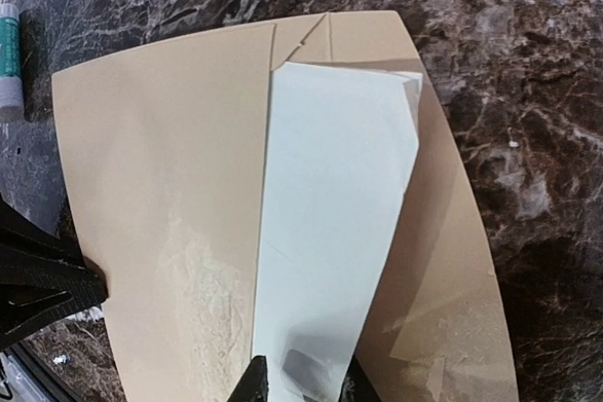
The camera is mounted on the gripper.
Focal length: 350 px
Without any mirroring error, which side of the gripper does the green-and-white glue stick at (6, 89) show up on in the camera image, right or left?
left
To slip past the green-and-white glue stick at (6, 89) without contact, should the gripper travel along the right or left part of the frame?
right
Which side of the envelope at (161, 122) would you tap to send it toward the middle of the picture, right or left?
left
